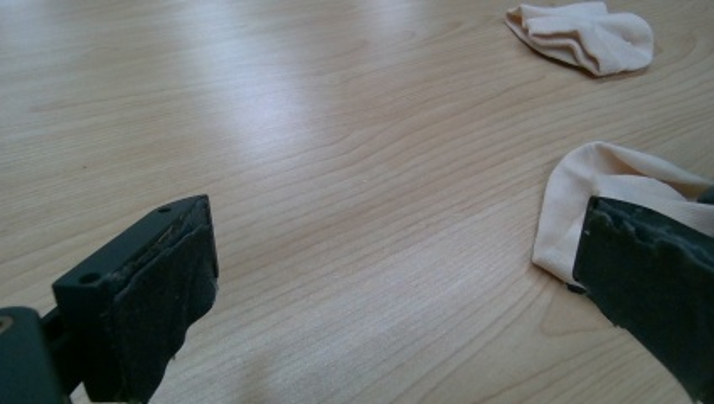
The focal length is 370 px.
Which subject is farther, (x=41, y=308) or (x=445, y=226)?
(x=445, y=226)

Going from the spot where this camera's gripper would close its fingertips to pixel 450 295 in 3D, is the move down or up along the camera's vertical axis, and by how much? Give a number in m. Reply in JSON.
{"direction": "down", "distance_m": 0.029}

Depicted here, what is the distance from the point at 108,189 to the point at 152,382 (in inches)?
5.05

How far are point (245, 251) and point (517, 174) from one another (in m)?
0.136

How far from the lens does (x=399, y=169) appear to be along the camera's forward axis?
0.181m

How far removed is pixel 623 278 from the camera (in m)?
0.072

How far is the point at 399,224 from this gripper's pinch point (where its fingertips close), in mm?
46

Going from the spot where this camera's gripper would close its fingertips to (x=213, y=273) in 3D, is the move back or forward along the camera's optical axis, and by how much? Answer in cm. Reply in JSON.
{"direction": "back", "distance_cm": 2.6}

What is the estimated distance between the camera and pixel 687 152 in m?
0.205

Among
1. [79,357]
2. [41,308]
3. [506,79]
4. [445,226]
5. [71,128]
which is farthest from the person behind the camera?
[506,79]

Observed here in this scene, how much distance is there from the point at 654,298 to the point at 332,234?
0.352ft

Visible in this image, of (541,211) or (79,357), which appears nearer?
(79,357)

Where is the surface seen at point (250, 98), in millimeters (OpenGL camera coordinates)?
(-62, 61, -216)

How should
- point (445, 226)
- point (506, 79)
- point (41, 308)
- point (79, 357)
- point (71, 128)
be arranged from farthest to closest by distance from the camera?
point (506, 79)
point (71, 128)
point (445, 226)
point (41, 308)
point (79, 357)

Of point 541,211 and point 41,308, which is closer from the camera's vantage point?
point 41,308

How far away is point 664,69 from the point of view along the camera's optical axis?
0.272 meters

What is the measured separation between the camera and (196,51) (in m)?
0.249

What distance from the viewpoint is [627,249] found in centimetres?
7.1

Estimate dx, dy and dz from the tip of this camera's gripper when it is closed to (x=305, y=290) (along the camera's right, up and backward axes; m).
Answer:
(-0.029, -0.026, -0.022)

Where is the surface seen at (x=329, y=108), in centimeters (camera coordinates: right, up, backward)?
(-1.5, 5.4, -21.3)

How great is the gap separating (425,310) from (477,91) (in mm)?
160

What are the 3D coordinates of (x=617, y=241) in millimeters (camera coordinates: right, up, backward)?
(53, -8, -74)

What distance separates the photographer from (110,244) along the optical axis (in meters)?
0.064

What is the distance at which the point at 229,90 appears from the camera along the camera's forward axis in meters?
0.220

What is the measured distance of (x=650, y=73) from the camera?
26.7 centimetres

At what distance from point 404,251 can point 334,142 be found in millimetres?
75

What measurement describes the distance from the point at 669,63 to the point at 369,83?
24.0 cm
